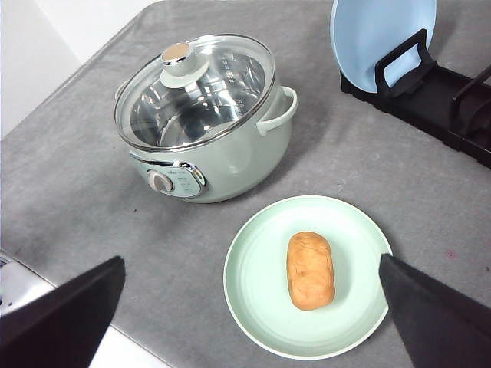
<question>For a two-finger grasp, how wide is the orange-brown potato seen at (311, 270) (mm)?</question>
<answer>About 50 mm.</answer>
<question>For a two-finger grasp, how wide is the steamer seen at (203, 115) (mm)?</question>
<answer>About 223 mm.</answer>
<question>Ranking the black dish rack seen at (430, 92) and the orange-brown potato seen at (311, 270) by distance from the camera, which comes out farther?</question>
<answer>The black dish rack.</answer>
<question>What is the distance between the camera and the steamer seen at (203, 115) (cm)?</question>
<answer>60 cm.</answer>
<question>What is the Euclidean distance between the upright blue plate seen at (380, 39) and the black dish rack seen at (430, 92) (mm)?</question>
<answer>Best guess: 112 mm.</answer>
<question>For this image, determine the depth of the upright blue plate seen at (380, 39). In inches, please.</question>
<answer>Roughly 21 in.</answer>
